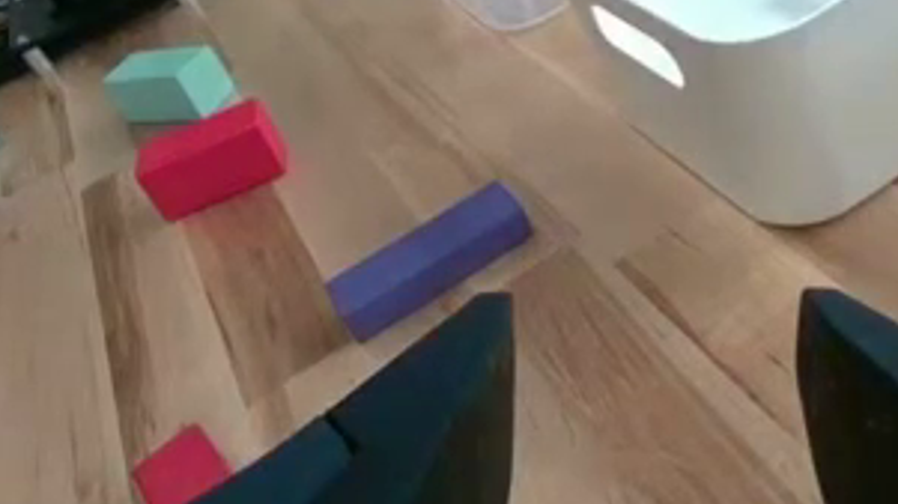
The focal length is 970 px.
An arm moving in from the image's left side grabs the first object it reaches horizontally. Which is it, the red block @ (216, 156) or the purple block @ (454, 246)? the red block
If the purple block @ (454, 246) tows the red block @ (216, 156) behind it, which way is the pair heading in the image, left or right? right
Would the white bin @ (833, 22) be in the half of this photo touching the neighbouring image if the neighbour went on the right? yes
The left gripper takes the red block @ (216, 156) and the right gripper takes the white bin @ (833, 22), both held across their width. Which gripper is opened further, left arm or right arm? right arm
